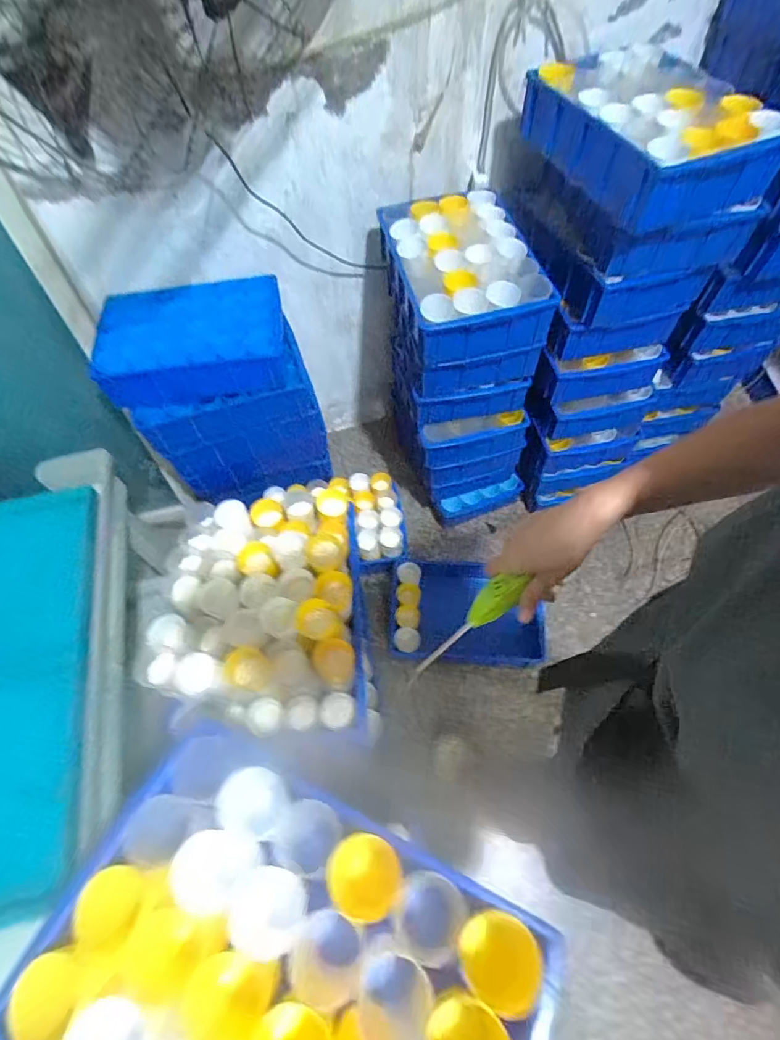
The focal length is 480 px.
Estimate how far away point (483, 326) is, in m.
0.936
